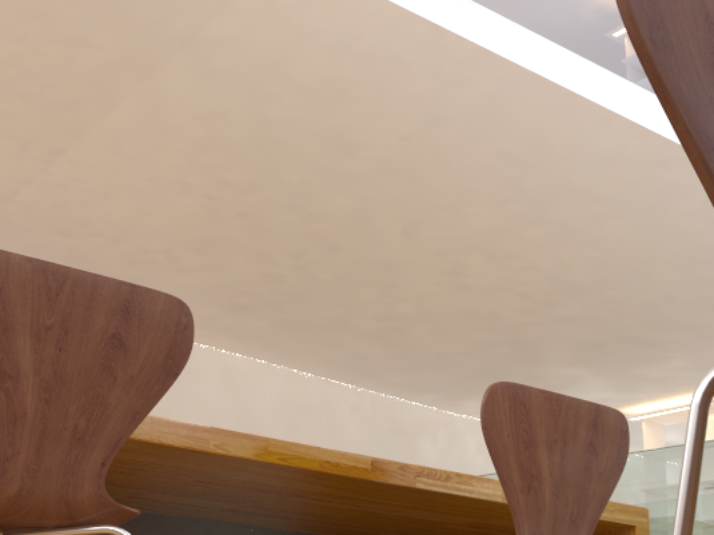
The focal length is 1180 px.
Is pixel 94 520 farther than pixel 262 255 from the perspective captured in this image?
No

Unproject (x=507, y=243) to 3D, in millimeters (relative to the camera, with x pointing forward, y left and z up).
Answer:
(7519, -963, 153)

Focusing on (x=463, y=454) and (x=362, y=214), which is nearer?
(x=362, y=214)

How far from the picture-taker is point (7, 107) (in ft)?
20.6

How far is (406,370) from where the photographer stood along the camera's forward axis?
10015mm

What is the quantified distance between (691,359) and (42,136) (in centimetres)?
527

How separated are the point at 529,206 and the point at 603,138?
92cm

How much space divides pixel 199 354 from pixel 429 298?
2134 millimetres

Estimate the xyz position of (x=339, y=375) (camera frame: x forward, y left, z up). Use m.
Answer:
(10.21, 0.15, -0.93)

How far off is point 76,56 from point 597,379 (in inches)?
220

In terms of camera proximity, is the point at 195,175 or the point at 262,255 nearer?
the point at 195,175

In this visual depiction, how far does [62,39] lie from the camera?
5.68 meters

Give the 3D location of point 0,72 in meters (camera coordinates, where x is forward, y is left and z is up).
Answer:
(5.95, 1.77, 0.97)

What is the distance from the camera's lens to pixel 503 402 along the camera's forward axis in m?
2.08

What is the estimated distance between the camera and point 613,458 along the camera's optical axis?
7.32 feet

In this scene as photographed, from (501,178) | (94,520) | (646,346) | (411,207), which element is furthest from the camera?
(646,346)

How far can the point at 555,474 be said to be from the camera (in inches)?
83.5

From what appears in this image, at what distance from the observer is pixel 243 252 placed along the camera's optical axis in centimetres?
792

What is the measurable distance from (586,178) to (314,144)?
1.54m

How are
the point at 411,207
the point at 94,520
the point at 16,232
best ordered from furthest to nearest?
the point at 16,232 > the point at 411,207 > the point at 94,520

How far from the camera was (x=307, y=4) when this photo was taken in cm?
539

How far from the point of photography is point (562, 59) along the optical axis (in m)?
5.83

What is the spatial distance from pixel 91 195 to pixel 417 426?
15.0 feet
